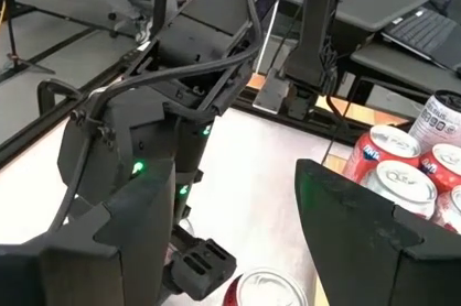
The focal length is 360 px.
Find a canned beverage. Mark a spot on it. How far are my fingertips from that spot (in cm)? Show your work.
Where the fingertips would meet: pixel (233, 173), depth ≈ 11.0 cm
Canned beverage: pixel (385, 144), depth ≈ 37.8 cm
Ahead = object depth − fingertip depth = 37.8 − 11.0 = 26.8 cm
Right of the fingertips ≈ 18.7 cm
Down from the fingertips ≈ 1.7 cm
Total distance = √(ahead² + right² + down²) = √(26.8² + 18.7² + 1.7²) = 32.7 cm
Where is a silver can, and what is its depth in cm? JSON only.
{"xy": [394, 179], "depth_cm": 33.1}
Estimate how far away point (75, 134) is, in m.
0.25
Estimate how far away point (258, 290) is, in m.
0.27
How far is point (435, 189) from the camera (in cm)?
32.7
